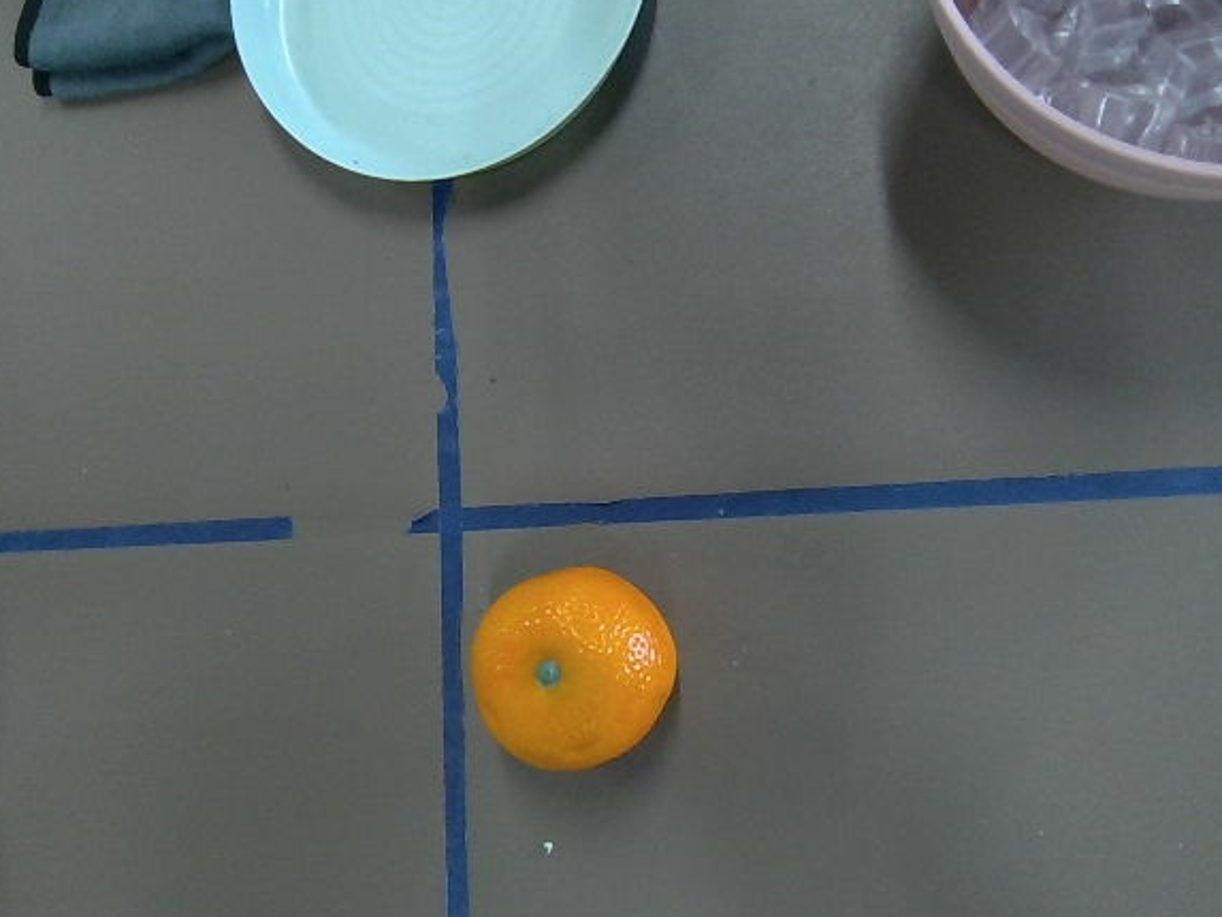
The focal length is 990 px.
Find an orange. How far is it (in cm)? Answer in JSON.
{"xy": [574, 651], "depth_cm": 34.3}
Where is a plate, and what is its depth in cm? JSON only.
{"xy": [408, 75], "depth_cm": 42.5}
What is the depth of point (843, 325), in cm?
38.3
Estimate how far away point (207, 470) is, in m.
0.438
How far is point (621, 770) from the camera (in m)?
0.391
